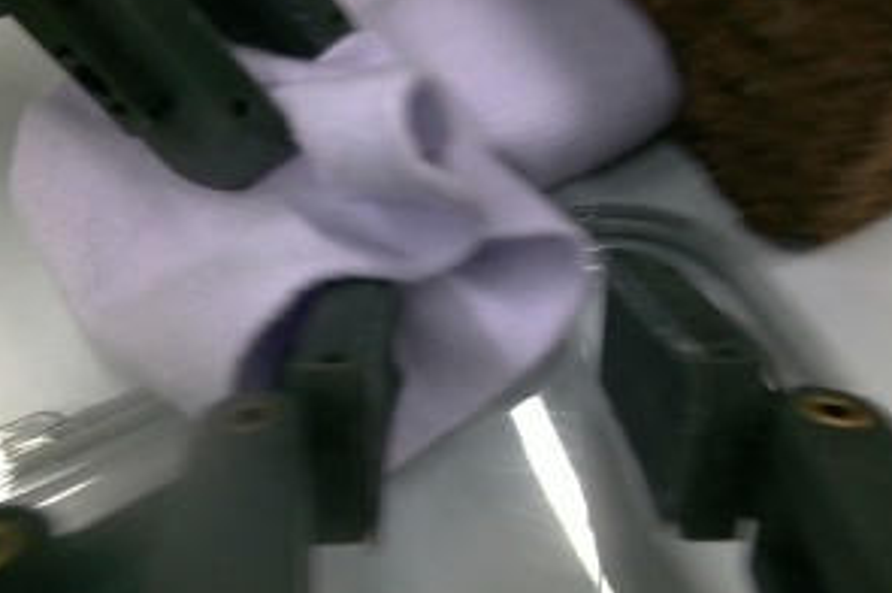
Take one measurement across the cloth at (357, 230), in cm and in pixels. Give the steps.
Physical size ≈ 11.2 cm
Edge pixels: (83, 330), (662, 119)
Size in the image = sqrt((662 - 83)^2 + (330 - 119)^2) = 616 px
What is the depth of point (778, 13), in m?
0.10
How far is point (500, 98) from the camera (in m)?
0.12
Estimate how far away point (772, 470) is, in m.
0.06
